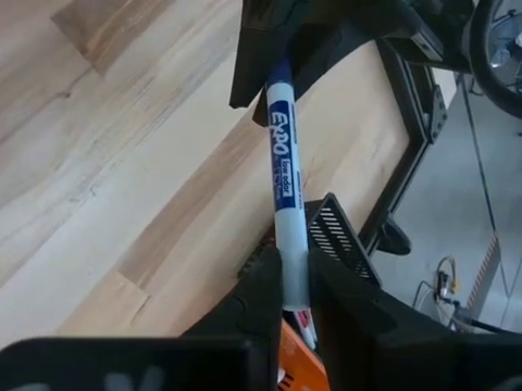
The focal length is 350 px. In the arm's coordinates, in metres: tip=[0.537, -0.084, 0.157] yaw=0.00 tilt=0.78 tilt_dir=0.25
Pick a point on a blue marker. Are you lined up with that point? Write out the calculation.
Blue marker: pixel (290, 213)
Spot straight below the gripper: (98, 192)
Error right in the picture ≈ 0.003 m
Error up in the picture ≈ 0.013 m (as if seen from straight overhead; perspective puts the point's pixel below the landing spot)
Picture right, in the arm's axes = (cos(yaw), sin(yaw)) = (cos(0.00), sin(0.00)) = (1.000, 0.000)
Picture up, in the arm's axes = (-sin(yaw), cos(yaw)) = (0.000, 1.000)
Move = error right × picture right + error up × picture up = 0.003 × (1.000, 0.000) + 0.013 × (0.000, 1.000) = (0.003, 0.013) m
Target = tip + move = (0.537, -0.084) + (0.003, 0.013) = (0.540, -0.071) m
Length of the move = √(0.003² + 0.013²) = 0.013 m
Lined up (within 0.02 m)? 0.013 < 0.02, so yes
